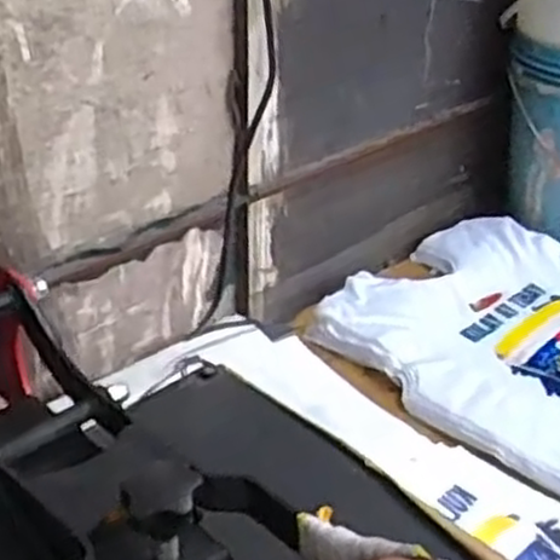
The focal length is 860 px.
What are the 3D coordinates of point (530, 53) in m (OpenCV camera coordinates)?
(0.458, -0.414, 1.520)

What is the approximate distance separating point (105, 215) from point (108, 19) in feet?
0.775

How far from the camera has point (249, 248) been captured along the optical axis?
1.330 metres

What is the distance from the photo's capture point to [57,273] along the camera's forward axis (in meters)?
1.064

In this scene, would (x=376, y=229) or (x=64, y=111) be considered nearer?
(x=64, y=111)

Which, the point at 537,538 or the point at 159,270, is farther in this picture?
the point at 159,270

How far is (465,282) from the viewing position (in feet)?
4.833

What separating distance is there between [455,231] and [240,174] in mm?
571

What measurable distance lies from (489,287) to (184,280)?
55.1cm

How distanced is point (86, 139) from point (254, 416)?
45.3cm

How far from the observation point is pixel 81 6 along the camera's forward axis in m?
0.953

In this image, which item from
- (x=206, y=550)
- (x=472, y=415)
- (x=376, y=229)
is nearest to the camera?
(x=206, y=550)

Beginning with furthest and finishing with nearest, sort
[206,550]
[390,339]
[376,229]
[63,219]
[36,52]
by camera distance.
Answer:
[376,229] → [390,339] → [63,219] → [36,52] → [206,550]

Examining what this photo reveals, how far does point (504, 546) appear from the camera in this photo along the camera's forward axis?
3.225ft

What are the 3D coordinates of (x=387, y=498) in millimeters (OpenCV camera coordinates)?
(81, 163, 654)

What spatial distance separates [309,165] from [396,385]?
1.191 ft

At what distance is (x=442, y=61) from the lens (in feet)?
4.963

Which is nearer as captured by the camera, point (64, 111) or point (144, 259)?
point (64, 111)

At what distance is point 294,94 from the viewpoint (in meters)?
1.260

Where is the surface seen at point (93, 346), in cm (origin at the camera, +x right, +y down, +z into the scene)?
(-23.8, 8.4, 116.2)

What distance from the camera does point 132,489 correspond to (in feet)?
1.755

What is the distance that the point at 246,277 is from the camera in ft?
4.402

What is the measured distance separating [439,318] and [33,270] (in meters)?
0.624
